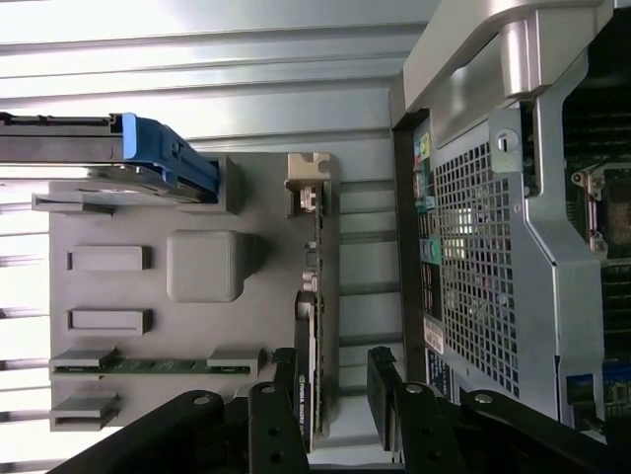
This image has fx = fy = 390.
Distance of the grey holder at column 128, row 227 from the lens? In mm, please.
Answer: 289 mm from the camera.
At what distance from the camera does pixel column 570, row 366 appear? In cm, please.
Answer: That's 13.4 cm.
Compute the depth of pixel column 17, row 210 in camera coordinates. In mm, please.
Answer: Approximately 297 mm.
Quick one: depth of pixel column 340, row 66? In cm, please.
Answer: Somewhere near 29.7 cm.
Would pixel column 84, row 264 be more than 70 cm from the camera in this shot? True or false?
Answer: false
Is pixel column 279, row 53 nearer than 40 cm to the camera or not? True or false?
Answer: true
